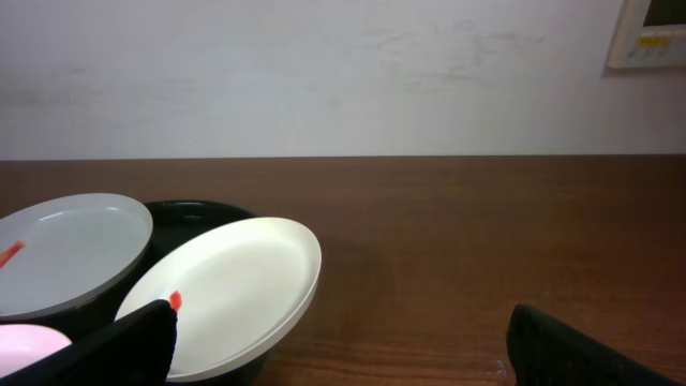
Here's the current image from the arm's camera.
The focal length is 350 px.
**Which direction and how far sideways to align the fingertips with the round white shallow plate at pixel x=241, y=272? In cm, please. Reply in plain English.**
I need to move sideways to line up with the round white shallow plate at pixel x=241, y=272, and the move is 10.2 cm to the left.

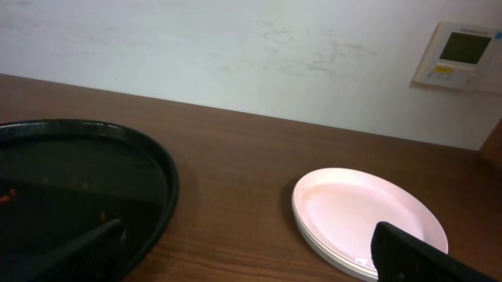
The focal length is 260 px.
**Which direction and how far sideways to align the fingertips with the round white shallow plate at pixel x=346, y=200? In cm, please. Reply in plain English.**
I need to move sideways to line up with the round white shallow plate at pixel x=346, y=200, and the move is 14.7 cm to the right.

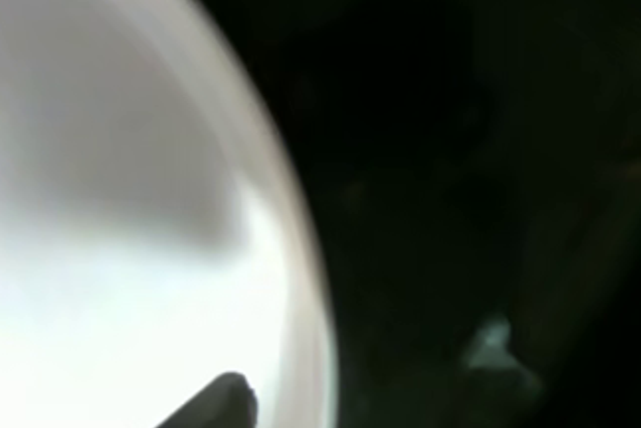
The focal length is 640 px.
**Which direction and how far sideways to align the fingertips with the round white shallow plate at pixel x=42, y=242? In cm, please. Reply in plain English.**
I need to move sideways to line up with the round white shallow plate at pixel x=42, y=242, and the move is 6.7 cm to the left.

